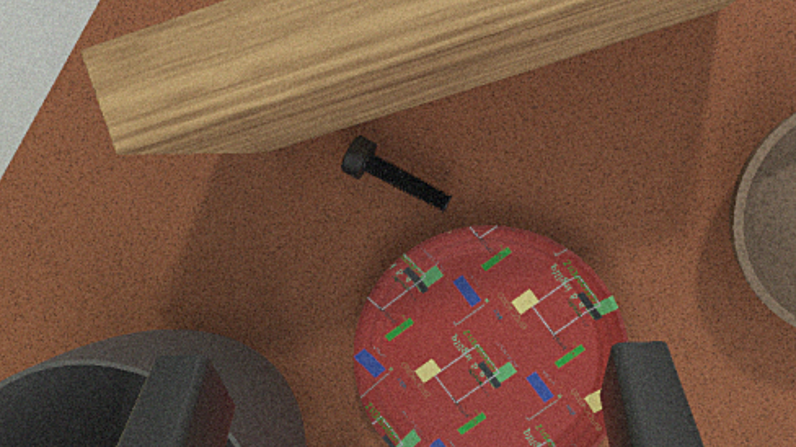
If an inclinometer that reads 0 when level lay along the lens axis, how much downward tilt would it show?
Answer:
79°
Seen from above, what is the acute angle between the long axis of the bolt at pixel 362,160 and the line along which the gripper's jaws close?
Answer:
29°
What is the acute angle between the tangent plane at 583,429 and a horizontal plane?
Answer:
34°
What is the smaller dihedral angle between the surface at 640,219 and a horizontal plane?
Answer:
0°
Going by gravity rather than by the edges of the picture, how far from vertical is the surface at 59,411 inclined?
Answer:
13°
